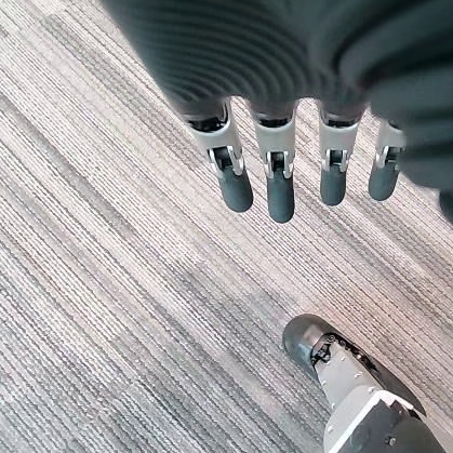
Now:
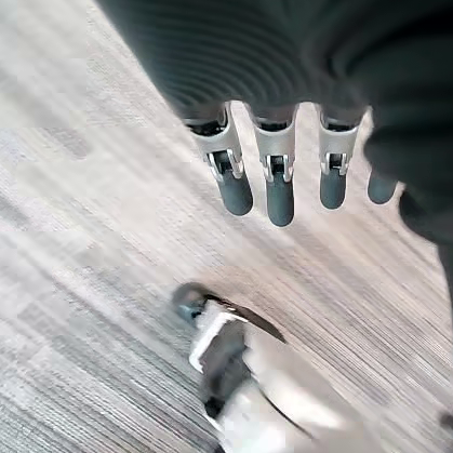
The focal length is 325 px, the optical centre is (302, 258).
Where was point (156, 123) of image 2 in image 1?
hidden
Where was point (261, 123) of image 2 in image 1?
on the gripper
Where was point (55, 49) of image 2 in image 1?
hidden
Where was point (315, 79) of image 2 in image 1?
on the gripper
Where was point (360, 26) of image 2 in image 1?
on the gripper
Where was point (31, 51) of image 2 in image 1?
hidden
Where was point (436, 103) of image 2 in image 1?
on the gripper
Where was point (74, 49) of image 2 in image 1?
hidden
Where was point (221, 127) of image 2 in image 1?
on the gripper
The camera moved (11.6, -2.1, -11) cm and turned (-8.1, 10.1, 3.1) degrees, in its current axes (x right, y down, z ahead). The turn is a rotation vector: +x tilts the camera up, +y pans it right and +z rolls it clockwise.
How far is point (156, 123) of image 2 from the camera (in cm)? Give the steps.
In image 1: hidden, so can't triangulate
Estimated depth ≈ 54.1 cm
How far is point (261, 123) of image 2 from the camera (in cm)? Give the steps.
In image 1: it moves with the camera, so can't triangulate
Estimated depth ≈ 9.2 cm
